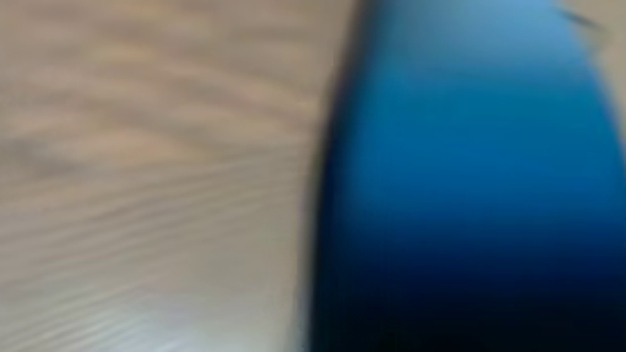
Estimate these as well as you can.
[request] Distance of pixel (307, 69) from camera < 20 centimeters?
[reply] no
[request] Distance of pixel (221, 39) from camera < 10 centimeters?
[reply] no
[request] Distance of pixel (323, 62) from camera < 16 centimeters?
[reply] no
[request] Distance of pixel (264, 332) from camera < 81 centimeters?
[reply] yes
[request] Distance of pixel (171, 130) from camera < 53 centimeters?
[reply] yes
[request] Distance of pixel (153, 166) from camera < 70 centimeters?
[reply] yes
